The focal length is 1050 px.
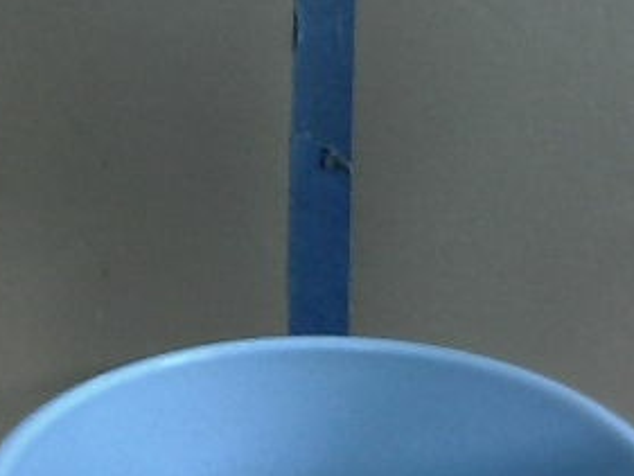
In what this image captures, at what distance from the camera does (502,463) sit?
0.14 m

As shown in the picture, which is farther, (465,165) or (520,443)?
(465,165)

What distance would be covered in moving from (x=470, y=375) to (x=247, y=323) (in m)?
0.04

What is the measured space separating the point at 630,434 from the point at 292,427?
0.148 feet

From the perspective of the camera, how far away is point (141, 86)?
16.5 cm

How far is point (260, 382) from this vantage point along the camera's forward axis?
0.14m

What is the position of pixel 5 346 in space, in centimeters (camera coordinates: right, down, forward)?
(-4.9, 1.7, 16.4)

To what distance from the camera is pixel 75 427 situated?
13.8 cm

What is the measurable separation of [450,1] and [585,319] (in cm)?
5.8

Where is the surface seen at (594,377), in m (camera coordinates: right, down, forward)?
(0.046, 0.023, 0.182)

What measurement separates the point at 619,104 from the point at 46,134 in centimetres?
9.5

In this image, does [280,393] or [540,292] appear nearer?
[280,393]

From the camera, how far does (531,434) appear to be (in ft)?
0.47

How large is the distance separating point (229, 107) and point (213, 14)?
15 mm

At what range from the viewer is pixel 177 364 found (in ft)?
0.47

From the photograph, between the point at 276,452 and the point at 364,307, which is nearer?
the point at 276,452

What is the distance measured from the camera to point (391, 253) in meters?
0.17

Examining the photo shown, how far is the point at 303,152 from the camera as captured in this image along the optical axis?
0.17 meters

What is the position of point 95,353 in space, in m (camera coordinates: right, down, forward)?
(-0.035, 0.018, 0.167)

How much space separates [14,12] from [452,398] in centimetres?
8.9

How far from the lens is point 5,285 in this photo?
0.16m
